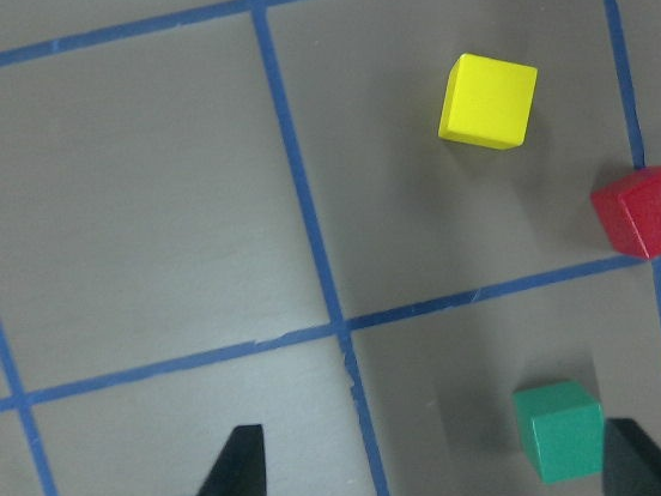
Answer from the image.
Input: My hand camera: how far up or down to the red block at (650,211) from my aim? Tell me briefly.
Output: 4.9 centimeters up in the wrist view.
Input: Where is the red block at (650,211) left-right relative to the gripper fingers, and how far? Tell me briefly.
Output: 15.7 centimeters right, roughly.
Input: What is the remaining forward travel for the fingers to reach the red block at (650,211)? Tell me briefly.
Output: About 20.8 centimeters, forward only.
